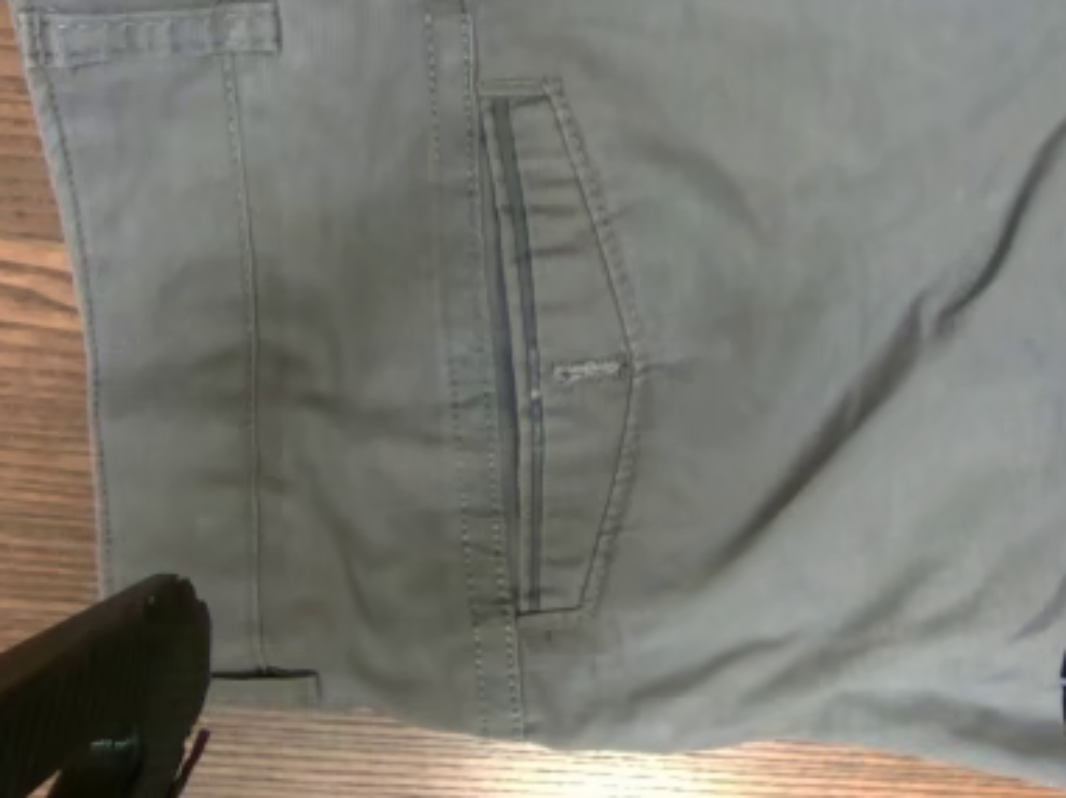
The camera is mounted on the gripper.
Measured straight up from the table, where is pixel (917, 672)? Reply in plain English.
It's 0 centimeters up.

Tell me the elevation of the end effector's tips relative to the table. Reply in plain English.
The drop is 15 centimeters.

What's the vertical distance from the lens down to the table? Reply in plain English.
It's 24 centimeters up.

